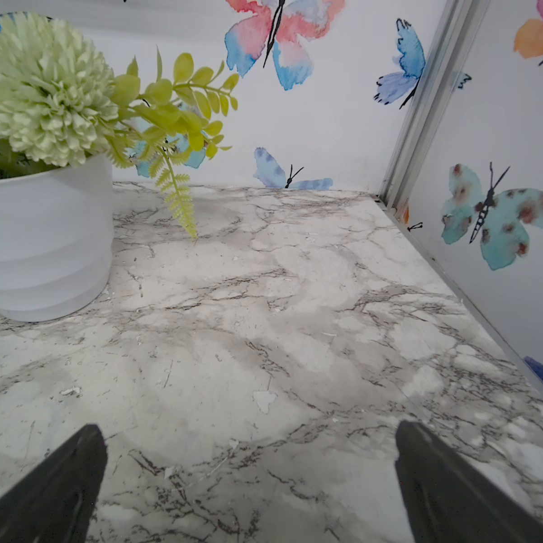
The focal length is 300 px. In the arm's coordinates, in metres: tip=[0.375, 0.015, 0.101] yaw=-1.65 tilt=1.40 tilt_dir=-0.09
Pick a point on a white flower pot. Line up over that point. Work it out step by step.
White flower pot: pixel (14, 245)
Going straight down, the gripper lands: below the picture
Offset right in the picture ≈ -0.137 m
Offset up in the picture ≈ 0.104 m
Picture right, in the arm's axes = (cos(yaw), sin(yaw)) = (cos(-1.65), sin(-1.65)) = (-0.079, -0.997)
Picture up, in the arm's axes = (-sin(yaw), cos(yaw)) = (0.997, -0.079)
Move = offset right × picture right + offset up × picture up = -0.137 × (-0.079, -0.997) + 0.104 × (0.997, -0.079) = (0.115, 0.128) m
Target = tip + move = (0.375, 0.015) + (0.115, 0.128) = (0.490, 0.143) m
Length of the move = √(0.115² + 0.128²) = 0.172 m
Already lined up (within 0.02 m)? 0.172 ≥ 0.02, so no
